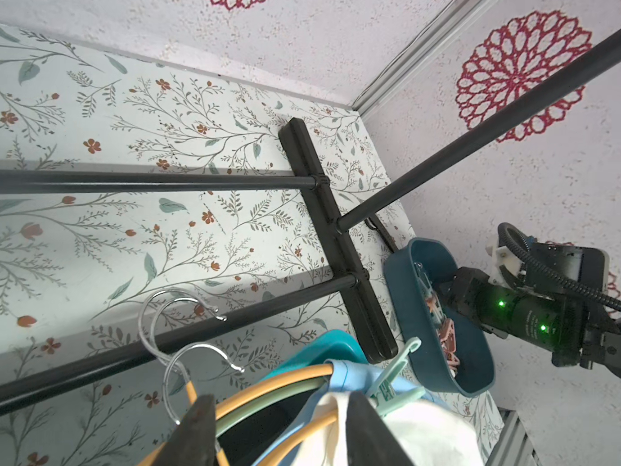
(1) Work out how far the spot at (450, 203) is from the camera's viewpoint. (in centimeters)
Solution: ~71.9 centimeters
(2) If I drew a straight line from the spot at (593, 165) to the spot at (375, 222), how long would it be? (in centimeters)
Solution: ~36.7 centimeters
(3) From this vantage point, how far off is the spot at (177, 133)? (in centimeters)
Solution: ~38.3 centimeters
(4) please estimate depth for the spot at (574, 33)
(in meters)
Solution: ~0.546 meters
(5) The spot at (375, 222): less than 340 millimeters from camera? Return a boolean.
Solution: false
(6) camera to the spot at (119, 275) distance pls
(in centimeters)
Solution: ~27.8 centimeters
